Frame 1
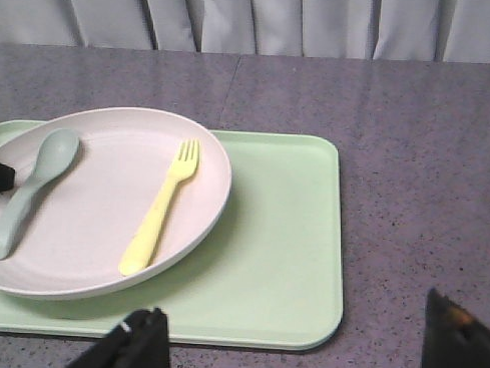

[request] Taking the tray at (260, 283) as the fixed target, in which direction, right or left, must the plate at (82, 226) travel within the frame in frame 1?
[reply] Right.
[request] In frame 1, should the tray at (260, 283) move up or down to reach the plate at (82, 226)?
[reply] Up.
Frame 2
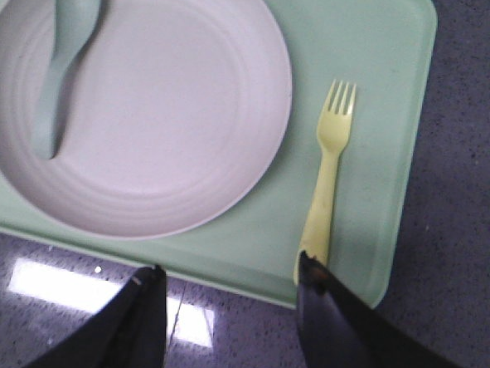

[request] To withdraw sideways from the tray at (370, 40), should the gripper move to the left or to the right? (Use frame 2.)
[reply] Left.
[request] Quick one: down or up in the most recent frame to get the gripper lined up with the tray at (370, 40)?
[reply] Up.
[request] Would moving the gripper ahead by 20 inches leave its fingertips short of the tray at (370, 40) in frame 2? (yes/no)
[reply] No.
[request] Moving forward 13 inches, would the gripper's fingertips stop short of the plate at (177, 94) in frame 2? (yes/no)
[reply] No.
